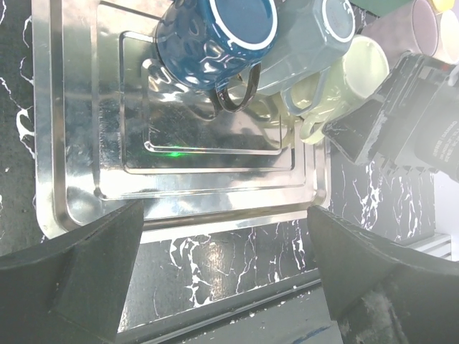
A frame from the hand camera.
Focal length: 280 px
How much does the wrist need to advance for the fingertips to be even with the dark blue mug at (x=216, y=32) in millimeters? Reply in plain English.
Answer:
139 mm from the fingertips.
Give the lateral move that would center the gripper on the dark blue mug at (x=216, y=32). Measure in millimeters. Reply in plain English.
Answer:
10 mm to the left, roughly.
